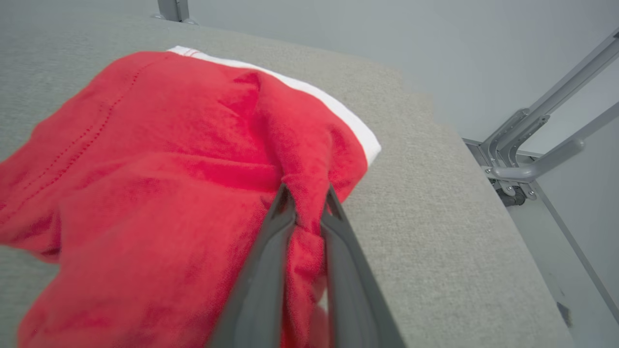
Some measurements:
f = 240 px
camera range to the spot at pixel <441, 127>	25.2 centimeters
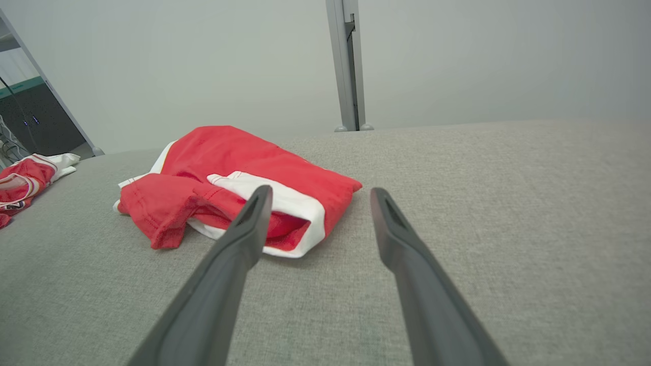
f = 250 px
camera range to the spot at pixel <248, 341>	15.0 centimeters
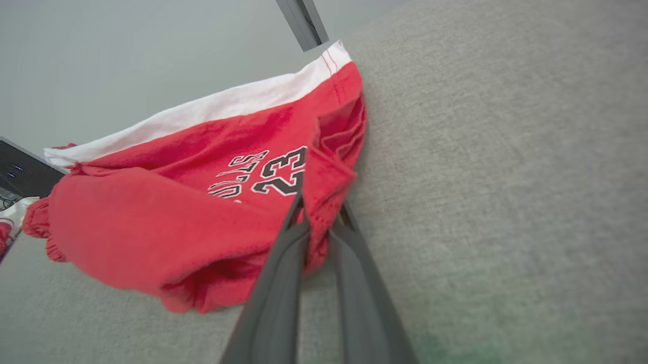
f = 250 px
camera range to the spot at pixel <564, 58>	11.5 centimeters
